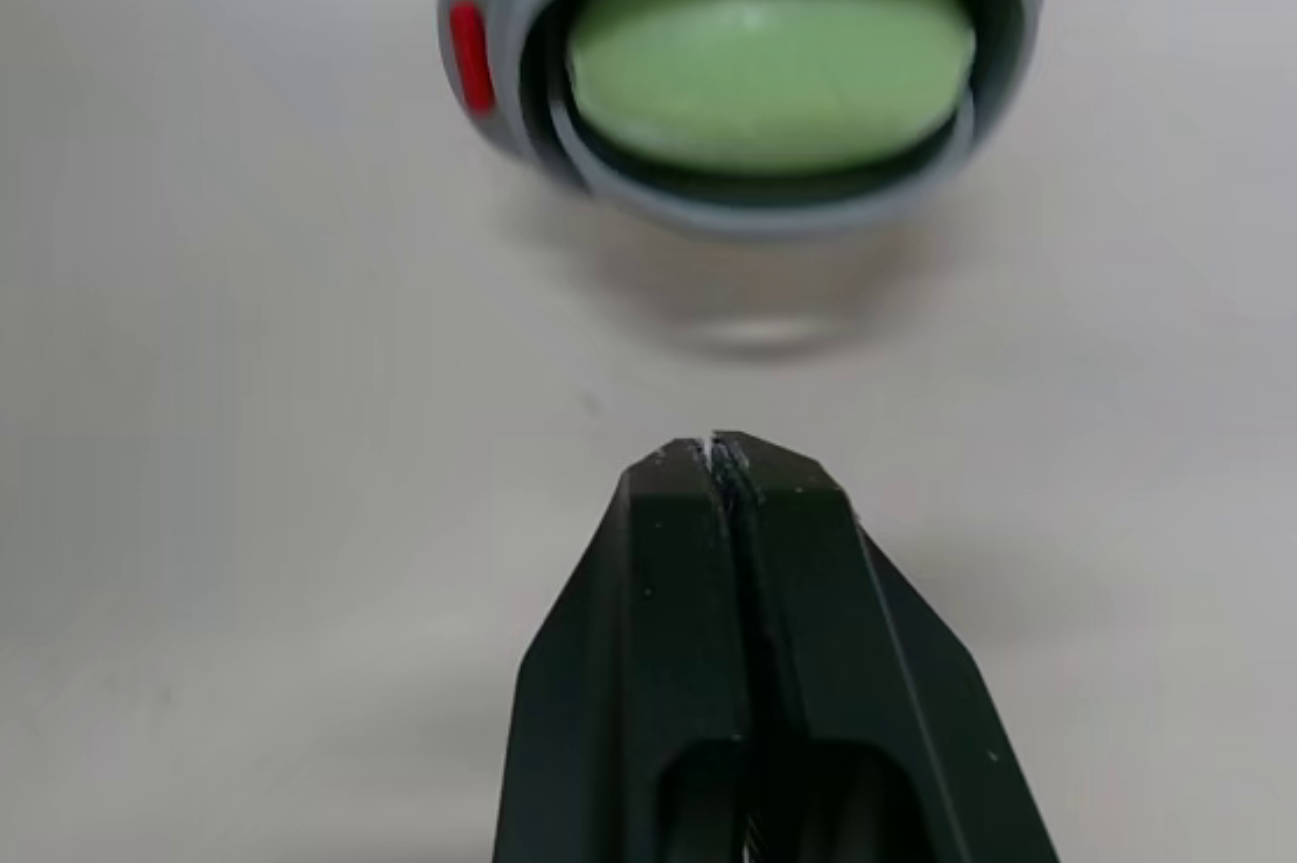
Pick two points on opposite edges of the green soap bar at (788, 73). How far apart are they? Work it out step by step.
Real size ≈ 4.3 cm
Endpoints: (572, 78), (969, 69)
Apparent size = √((969 − 572)² + (78 − 69)²) = 397 px
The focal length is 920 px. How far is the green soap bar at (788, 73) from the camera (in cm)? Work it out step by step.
Depth = focal length × real size ÷ apparent size = 920 × 4.3 ÷ 397 = 10.0 cm
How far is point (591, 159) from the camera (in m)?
0.104
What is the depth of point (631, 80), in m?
0.096
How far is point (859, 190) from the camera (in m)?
0.104
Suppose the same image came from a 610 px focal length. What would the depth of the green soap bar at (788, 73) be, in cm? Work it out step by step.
Depth = focal length × real size ÷ apparent size = 610 × 4.3 ÷ 397 = 6.6 cm
